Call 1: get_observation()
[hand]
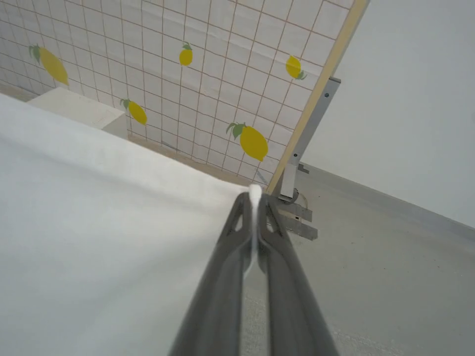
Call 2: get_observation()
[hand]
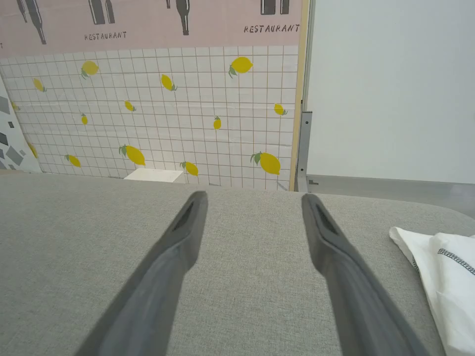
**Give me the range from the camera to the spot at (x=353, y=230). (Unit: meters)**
0.336 meters.

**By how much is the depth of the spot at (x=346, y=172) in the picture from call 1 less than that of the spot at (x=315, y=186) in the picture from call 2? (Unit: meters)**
0.333 meters.

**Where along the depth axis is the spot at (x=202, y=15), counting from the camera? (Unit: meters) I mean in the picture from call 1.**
0.482 meters.

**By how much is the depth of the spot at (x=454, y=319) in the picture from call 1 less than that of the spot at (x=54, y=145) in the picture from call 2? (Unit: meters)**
0.525 meters.

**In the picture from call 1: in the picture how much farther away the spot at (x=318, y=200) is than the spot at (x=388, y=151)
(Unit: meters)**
0.134 meters.

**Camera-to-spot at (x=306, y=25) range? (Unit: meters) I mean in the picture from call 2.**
0.736 meters.

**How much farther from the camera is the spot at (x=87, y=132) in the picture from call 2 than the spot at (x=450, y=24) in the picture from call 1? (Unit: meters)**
0.602 meters.

